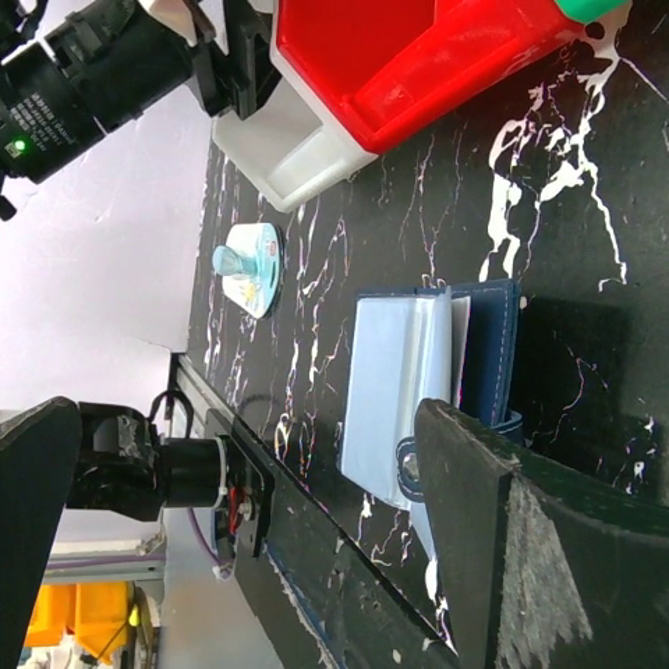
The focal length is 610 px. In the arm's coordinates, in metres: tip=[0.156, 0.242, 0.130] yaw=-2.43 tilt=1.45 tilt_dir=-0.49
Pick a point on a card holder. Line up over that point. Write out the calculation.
Card holder: pixel (407, 377)
Where the gripper would land: (606, 431)
Error right in the image ≈ -0.088 m
Error up in the image ≈ 0.037 m
Image right, in the arm's axes = (cos(yaw), sin(yaw)) = (cos(-2.43), sin(-2.43)) = (-0.757, -0.653)
Image up, in the arm's axes = (-sin(yaw), cos(yaw)) = (0.653, -0.757)
Move = error right * image right + error up * image up = -0.088 * (-0.757, -0.653) + 0.037 * (0.653, -0.757) = (0.091, 0.029) m
New position = tip + move = (0.156, 0.242) + (0.091, 0.029) = (0.247, 0.271) m
Distance to move = sqrt(0.091^2 + 0.029^2) = 0.096 m
Already lined up (within 0.02 m)? 0.096 >= 0.02, so no
